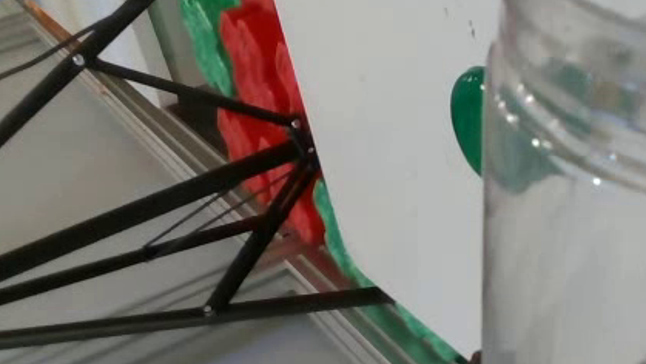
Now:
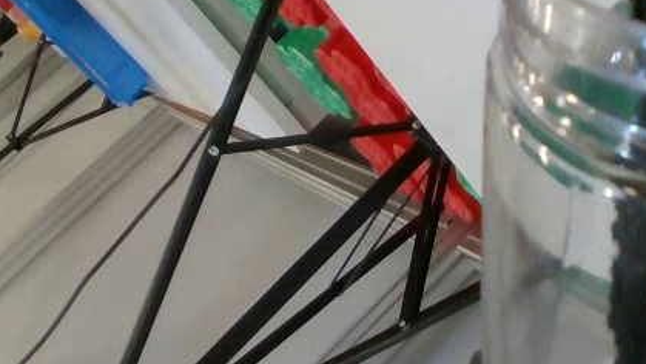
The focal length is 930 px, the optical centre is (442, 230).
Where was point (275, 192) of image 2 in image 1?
[112, 141]
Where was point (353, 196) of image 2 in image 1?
[193, 172]
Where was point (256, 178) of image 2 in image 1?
[97, 120]
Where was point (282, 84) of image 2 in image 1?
[171, 35]
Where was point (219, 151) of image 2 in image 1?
[84, 63]
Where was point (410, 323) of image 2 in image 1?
[217, 311]
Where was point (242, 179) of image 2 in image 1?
[82, 116]
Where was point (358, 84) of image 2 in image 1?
[252, 63]
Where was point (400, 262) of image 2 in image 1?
[222, 254]
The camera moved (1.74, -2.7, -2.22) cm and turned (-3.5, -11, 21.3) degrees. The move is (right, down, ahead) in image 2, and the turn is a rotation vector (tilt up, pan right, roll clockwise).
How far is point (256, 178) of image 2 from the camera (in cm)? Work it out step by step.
Match in image 1: (97, 120)
Lens distortion: small
Without the rotation = (97, 120) rotated by (3.5, 11, -21.3) degrees = (259, 166)
Shift in y = 166 - 178 = -12 px
Pixels from centre = 166 - 230 = -64 px
Depth = (focal length * move down - pixels from centre * move ahead) / shift = (930 * (-2.7) - (-64) * (-2.22)) / (-12) = (-2511 - 142.08) / (-12) = -2653.08 / (-12) = 221.1 cm
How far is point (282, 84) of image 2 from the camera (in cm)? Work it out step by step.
Match in image 1: (171, 35)
Lens distortion: small
Without the rotation = (171, 35) rotated by (3.5, 11, -21.3) degrees = (291, 62)
Shift in y = 62 - 84 = -22 px
Pixels from centre = 62 - 230 = -168 px
Depth = (focal length * move down - pixels from centre * move ahead) / shift = (930 * (-2.7) - (-168) * (-2.22)) / (-22) = (-2511 - 372.96) / (-22) = -2883.96 / (-22) = 131.1 cm
